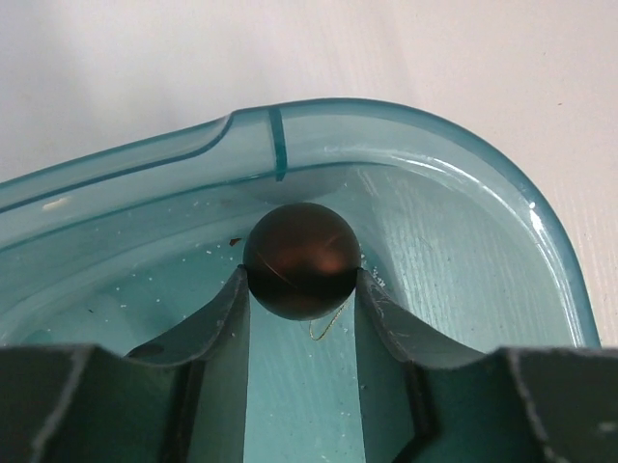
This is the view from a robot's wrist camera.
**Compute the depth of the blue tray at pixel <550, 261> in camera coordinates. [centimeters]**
20.7 cm.

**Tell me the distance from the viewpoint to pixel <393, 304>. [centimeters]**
10.7 cm.

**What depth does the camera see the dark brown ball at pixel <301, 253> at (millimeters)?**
136 mm.

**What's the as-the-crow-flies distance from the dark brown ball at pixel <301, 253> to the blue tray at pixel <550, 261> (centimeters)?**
15.4 cm.

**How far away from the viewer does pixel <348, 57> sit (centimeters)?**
17.8 cm.

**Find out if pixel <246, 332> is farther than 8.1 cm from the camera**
Yes.

